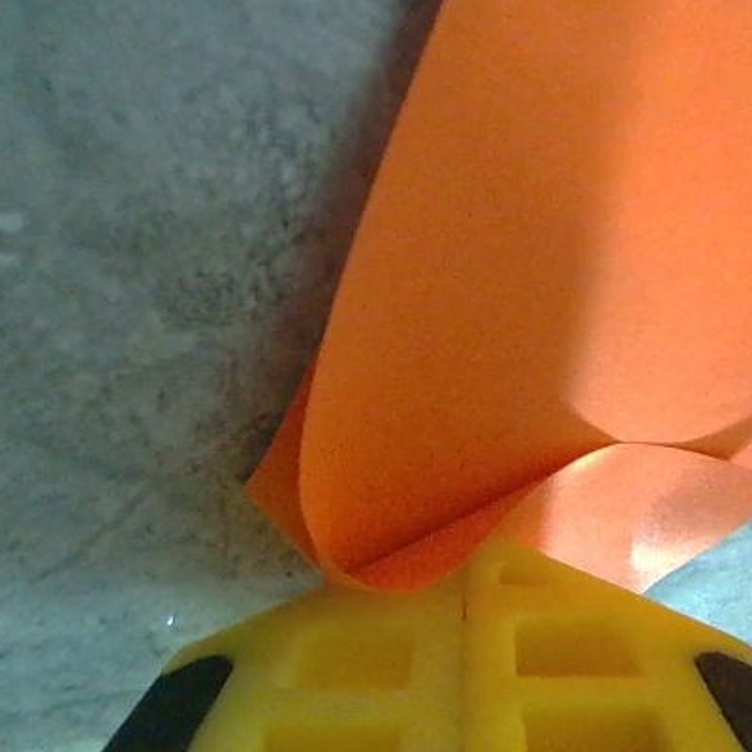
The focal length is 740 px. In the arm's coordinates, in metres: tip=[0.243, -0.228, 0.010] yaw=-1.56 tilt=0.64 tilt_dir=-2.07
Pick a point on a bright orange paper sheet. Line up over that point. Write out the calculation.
Bright orange paper sheet: at (720, 117)
Spot straight below the gripper: (452, 571)
Gap right in the image ≈ 0.028 m
Gap up in the image ≈ 0.056 m
Image right, in the arm's axes = (cos(yaw), sin(yaw)) = (cos(-1.56), sin(-1.56)) = (0.011, -1.000)
Image up, in the arm's axes = (-sin(yaw), cos(yaw)) = (1.000, 0.011)
Move = gap right · image right + gap up · image up = 0.028 · (0.011, -1.000) + 0.056 · (1.000, 0.011) = (0.056, -0.027) m
New position = tip + move = (0.243, -0.228) + (0.056, -0.027) = (0.299, -0.255) m
Length of the move = √(0.056² + (-0.027)²) = 0.062 m
Already lined up (within 0.02 m)? 0.062 ≥ 0.02, so no
